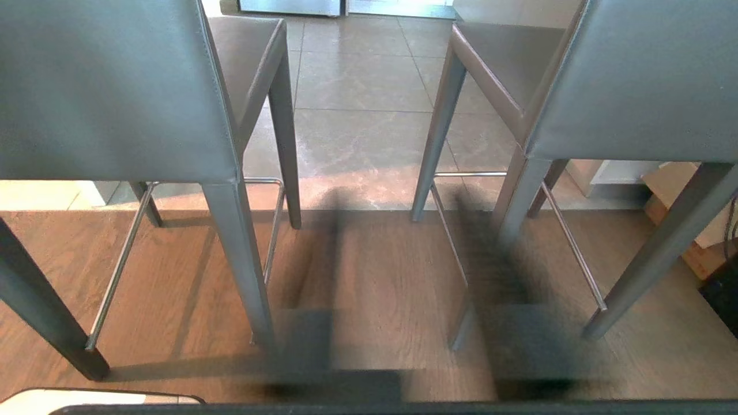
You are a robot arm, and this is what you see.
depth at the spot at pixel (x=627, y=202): 1.250m
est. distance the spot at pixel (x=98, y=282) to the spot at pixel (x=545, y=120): 1.011m
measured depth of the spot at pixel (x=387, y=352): 0.832m
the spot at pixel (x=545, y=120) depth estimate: 0.456m
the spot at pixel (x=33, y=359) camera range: 0.748m
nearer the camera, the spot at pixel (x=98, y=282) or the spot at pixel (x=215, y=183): the spot at pixel (x=215, y=183)
